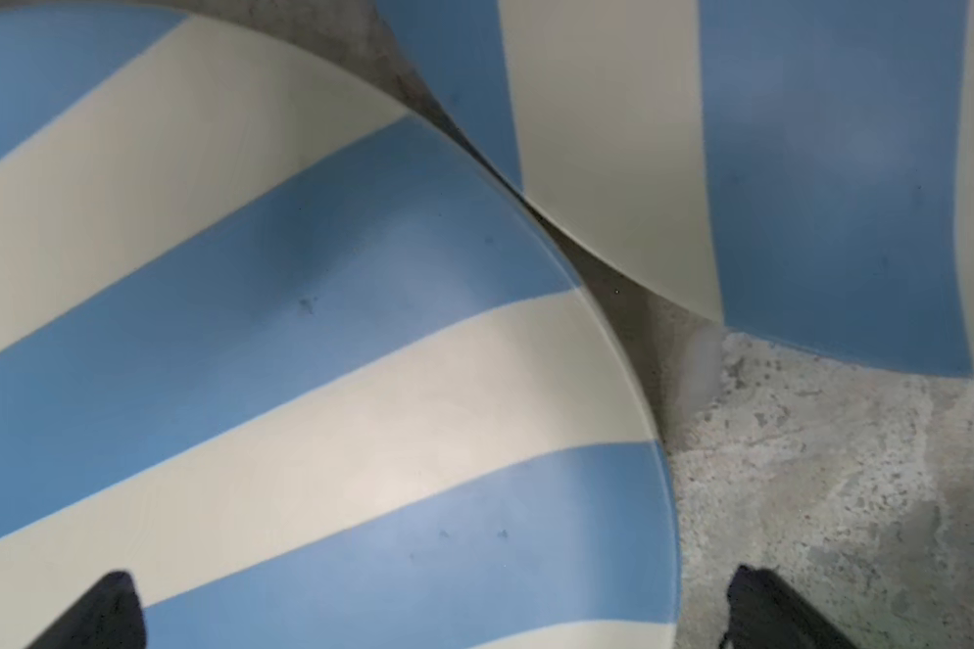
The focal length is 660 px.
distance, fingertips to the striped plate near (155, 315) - 77 mm
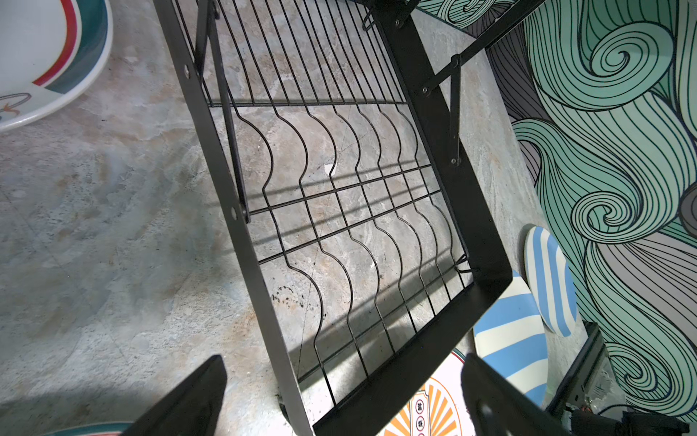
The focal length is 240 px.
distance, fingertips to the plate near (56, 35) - 271 mm
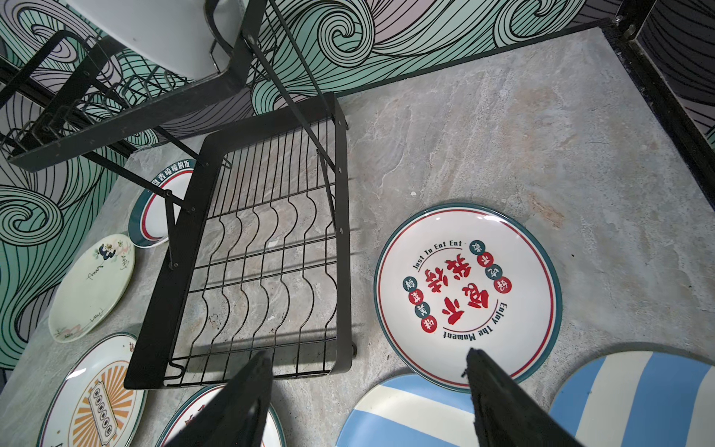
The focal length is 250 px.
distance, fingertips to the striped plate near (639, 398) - 295 mm
